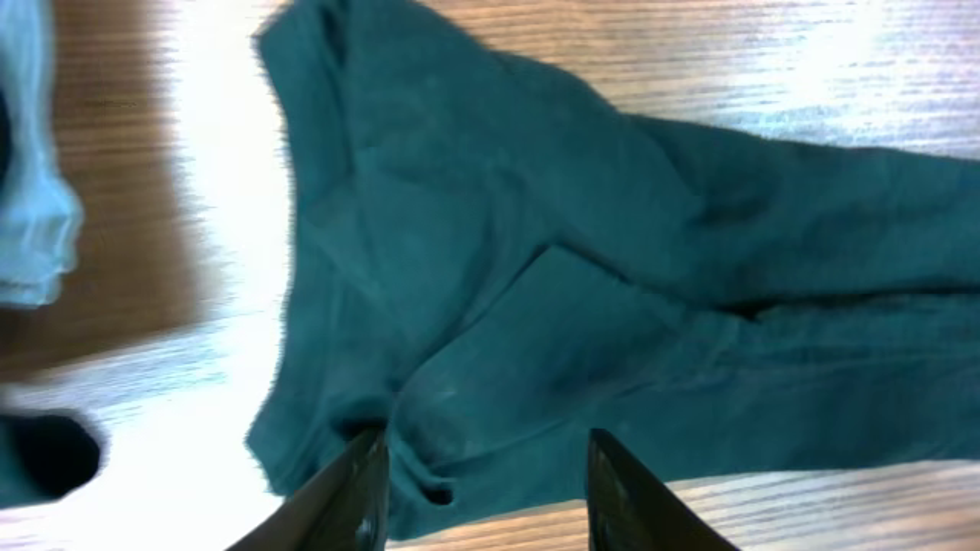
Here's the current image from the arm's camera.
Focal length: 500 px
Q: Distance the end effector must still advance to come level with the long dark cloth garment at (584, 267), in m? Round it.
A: 0.11 m
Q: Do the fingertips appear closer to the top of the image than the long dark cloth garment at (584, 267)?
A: No
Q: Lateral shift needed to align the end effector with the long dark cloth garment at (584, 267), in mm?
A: Right: 37 mm
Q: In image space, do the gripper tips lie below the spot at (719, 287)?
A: Yes
